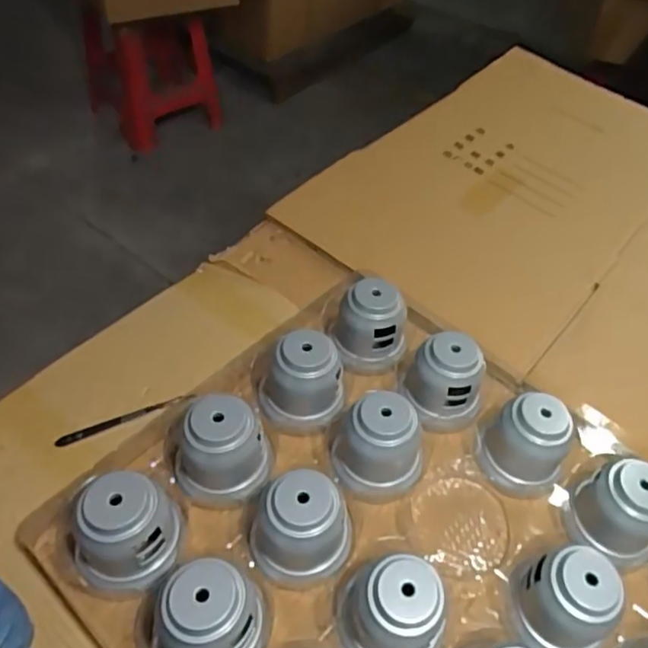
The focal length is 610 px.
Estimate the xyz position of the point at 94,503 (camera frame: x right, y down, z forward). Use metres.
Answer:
(-0.178, 0.140, 0.492)

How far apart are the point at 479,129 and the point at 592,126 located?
0.20m

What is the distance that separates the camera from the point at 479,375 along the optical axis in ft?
1.99

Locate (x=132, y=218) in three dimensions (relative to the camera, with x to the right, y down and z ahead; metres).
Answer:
(-0.639, -0.355, 2.122)

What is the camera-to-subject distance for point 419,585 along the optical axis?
1.519ft

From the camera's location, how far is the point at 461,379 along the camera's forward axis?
60.0cm

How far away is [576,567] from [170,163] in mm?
1938

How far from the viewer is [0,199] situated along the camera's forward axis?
1.95m

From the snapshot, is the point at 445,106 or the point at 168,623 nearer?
the point at 168,623

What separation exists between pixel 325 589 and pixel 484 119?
776mm

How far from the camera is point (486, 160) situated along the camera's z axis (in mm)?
948

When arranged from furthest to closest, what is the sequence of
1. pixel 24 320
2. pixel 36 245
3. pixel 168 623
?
1. pixel 36 245
2. pixel 24 320
3. pixel 168 623

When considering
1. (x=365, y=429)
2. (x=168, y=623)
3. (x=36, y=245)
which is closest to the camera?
(x=168, y=623)

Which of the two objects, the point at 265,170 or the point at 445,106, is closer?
the point at 445,106

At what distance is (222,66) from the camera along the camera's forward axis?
2.38 meters

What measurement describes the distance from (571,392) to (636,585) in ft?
0.76

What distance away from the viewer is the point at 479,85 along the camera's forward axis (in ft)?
3.48

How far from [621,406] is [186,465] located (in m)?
0.50

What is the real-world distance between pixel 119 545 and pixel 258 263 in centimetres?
40.5

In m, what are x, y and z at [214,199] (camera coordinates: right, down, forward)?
(-0.367, -0.423, 2.107)

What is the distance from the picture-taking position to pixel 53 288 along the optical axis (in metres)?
1.75

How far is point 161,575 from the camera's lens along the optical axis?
533 millimetres

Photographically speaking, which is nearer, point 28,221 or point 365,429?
point 365,429
